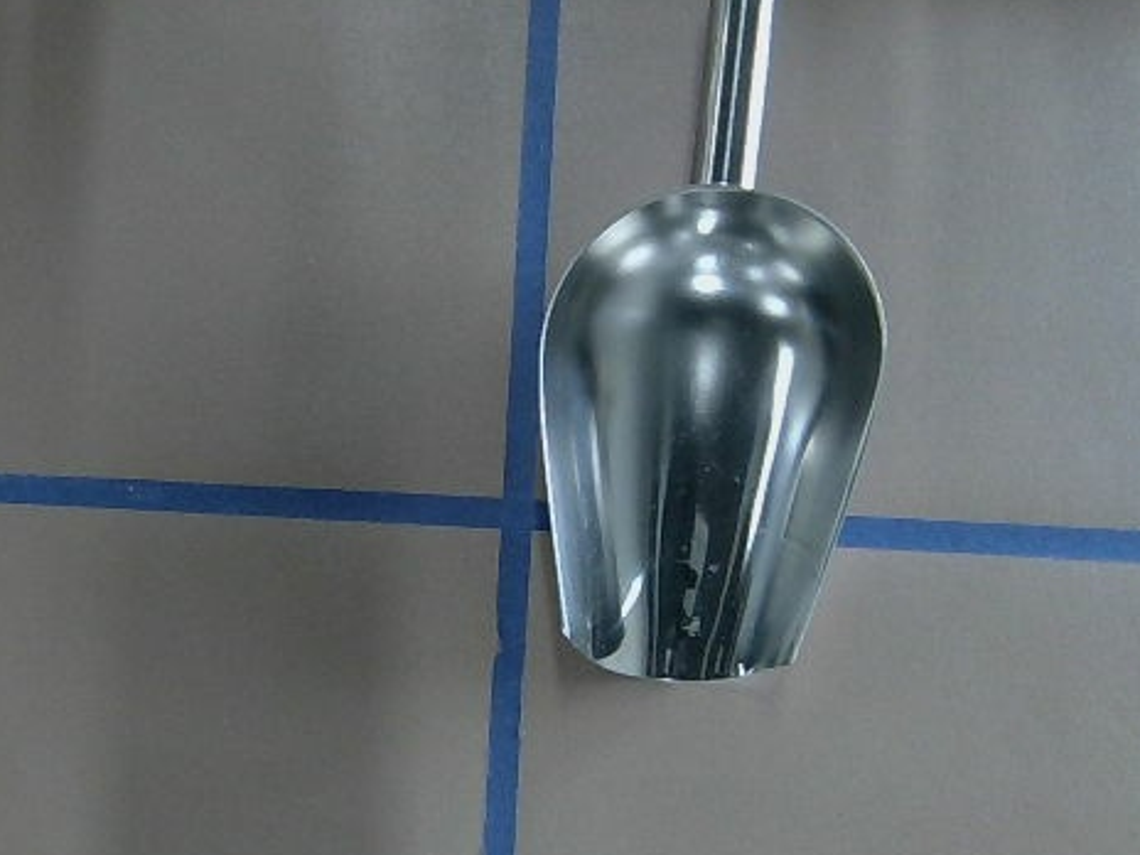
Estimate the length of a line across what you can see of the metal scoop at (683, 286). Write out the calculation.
Physical size ≈ 8.8 cm
Endpoints: (558, 286), (875, 286)
Size in pixels = 875 − 558 = 317 px
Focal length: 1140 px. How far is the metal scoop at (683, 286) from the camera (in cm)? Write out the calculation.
Distance from the camera = focal length × physical size ÷ size in pixels = 1140 × 8.8 ÷ 317 = 31.6 cm
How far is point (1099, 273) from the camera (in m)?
0.36
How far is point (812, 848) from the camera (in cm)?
35.3
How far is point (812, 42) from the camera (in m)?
0.37
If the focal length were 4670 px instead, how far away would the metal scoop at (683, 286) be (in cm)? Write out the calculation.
Distance from the camera = focal length × physical size ÷ size in pixels = 4670 × 8.8 ÷ 317 = 129.6 cm
